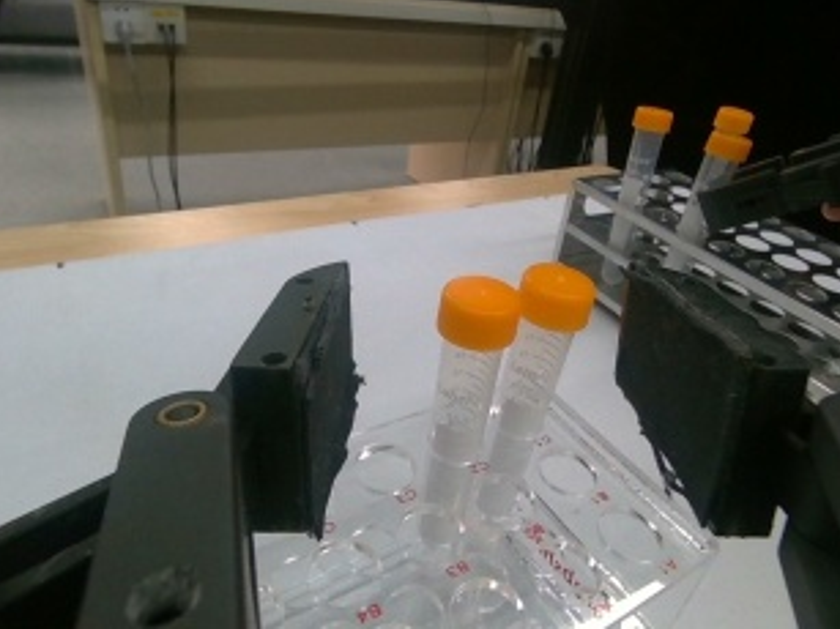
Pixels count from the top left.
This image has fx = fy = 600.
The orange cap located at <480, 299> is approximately twenty millimetres in width.
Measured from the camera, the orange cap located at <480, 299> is one hundred forty-nine millimetres away.
